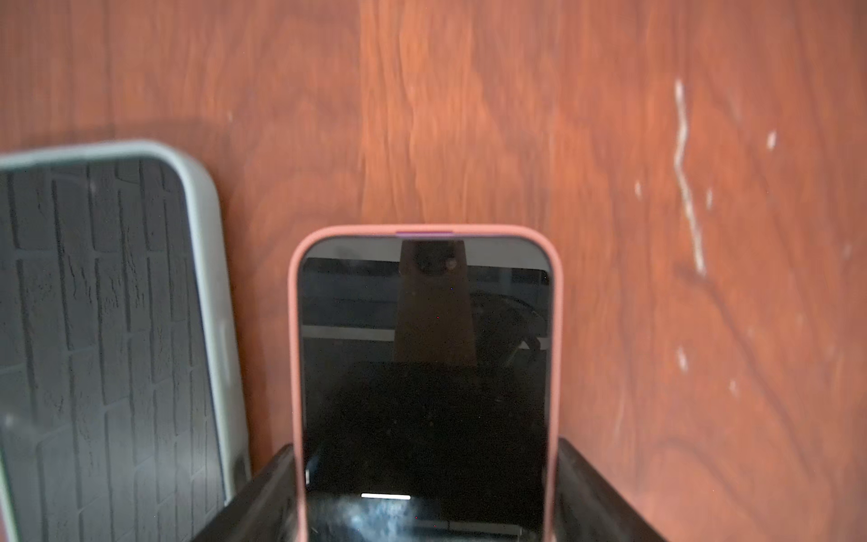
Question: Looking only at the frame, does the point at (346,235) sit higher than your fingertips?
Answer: yes

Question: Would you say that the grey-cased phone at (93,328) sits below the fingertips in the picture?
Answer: no

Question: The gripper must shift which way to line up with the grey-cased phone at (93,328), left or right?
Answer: left

